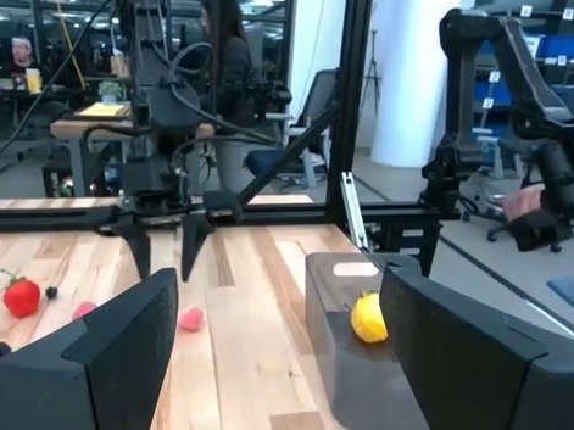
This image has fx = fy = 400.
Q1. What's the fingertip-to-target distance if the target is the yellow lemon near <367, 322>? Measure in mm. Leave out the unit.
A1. 362

